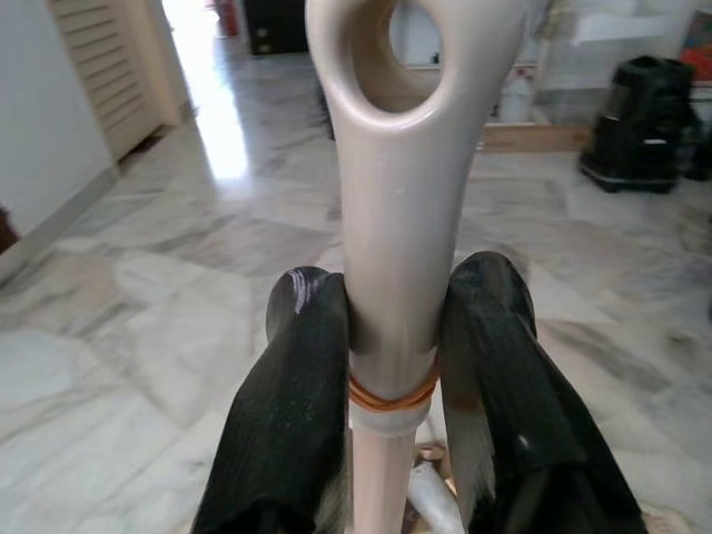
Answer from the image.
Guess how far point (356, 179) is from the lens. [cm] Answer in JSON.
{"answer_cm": 7.2}
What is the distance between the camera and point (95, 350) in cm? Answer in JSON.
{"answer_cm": 114.8}
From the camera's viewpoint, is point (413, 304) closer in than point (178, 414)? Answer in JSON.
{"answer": true}
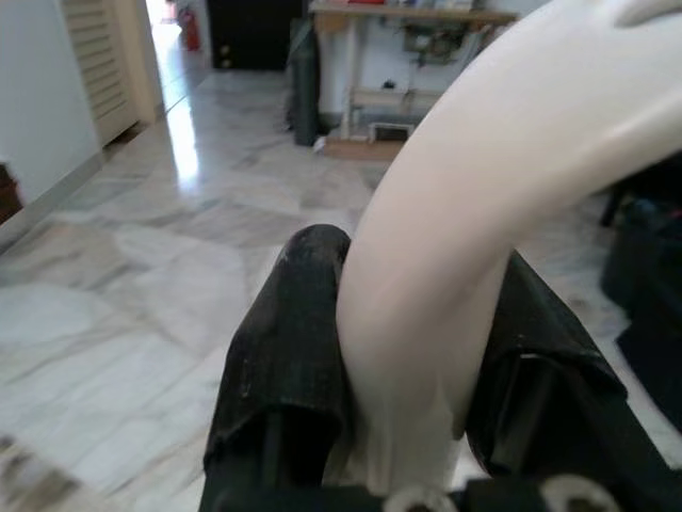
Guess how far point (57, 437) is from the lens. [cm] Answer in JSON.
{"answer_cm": 90.3}
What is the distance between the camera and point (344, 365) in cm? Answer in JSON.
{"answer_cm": 6.1}
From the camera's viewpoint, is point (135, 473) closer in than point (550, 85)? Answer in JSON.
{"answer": false}
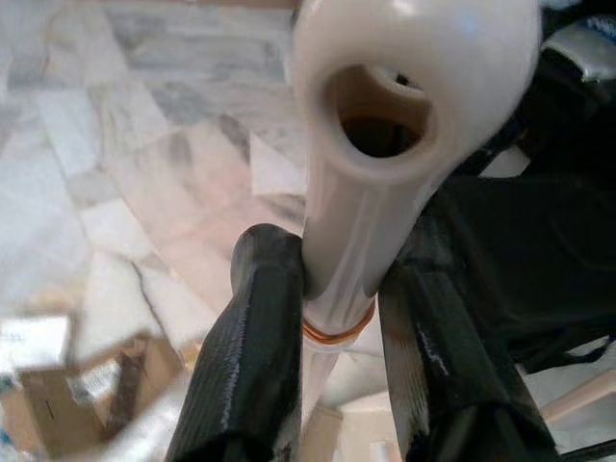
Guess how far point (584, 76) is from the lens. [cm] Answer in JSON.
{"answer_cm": 87.4}
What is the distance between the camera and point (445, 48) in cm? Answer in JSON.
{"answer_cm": 6.9}
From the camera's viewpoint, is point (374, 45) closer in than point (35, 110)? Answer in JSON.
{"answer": true}
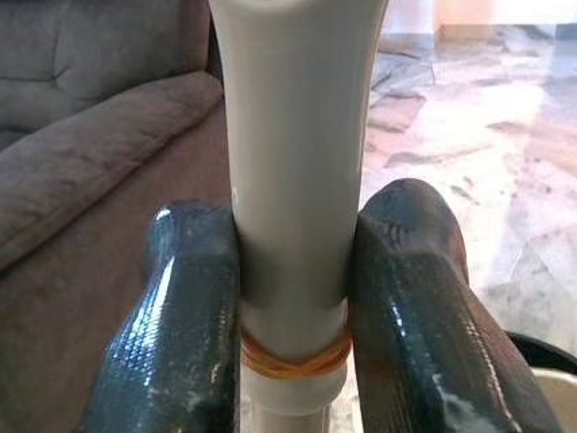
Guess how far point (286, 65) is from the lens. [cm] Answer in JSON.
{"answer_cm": 7.0}
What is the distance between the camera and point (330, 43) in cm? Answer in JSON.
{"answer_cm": 6.9}
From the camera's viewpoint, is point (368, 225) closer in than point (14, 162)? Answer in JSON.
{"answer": true}
